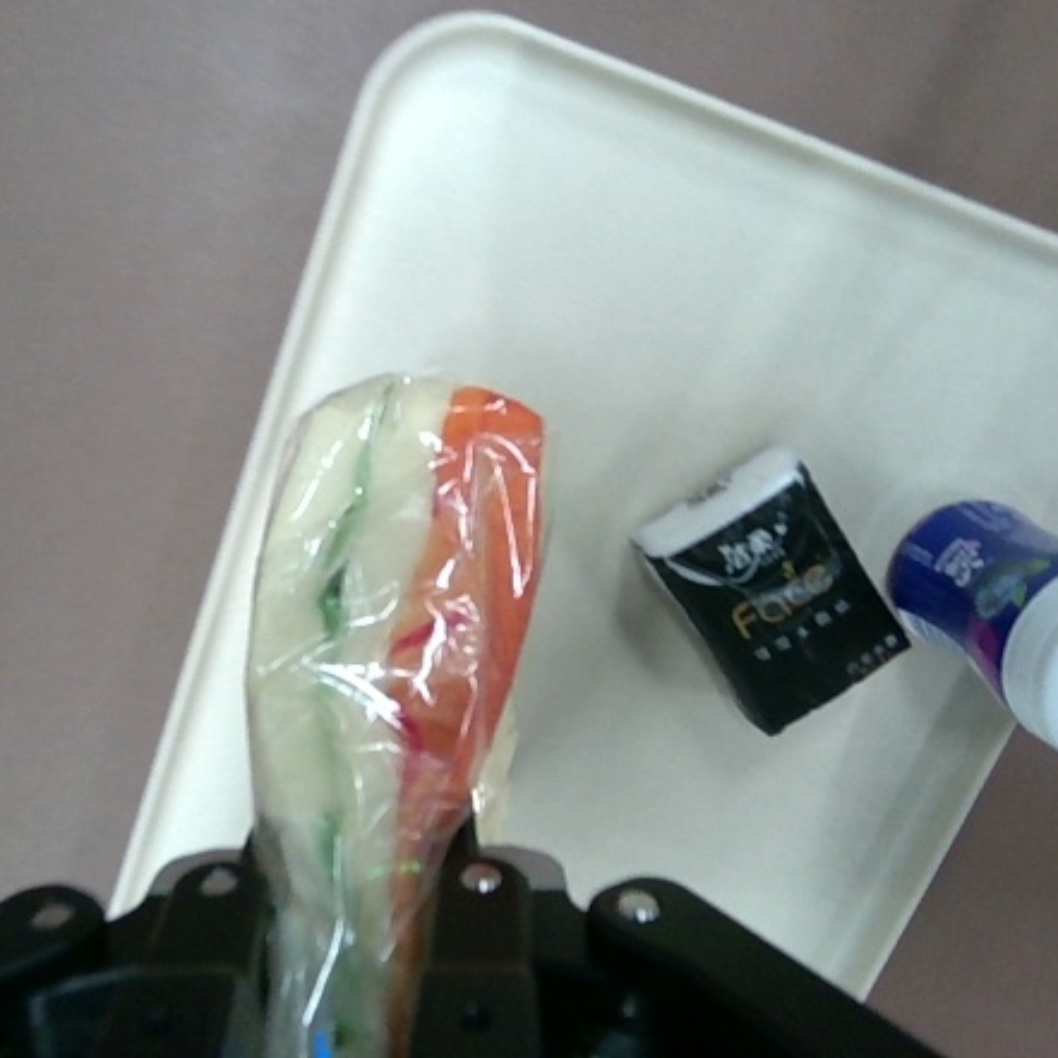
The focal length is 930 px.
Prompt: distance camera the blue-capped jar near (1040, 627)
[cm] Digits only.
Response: 23.0

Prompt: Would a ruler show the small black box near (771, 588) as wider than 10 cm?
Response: no

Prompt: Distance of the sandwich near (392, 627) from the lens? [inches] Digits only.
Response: 5.2

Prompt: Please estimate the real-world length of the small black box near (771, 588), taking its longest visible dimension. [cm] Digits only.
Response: 7.4

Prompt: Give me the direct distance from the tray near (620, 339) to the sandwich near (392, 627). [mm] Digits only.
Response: 175

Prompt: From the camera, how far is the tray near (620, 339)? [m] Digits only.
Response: 0.281

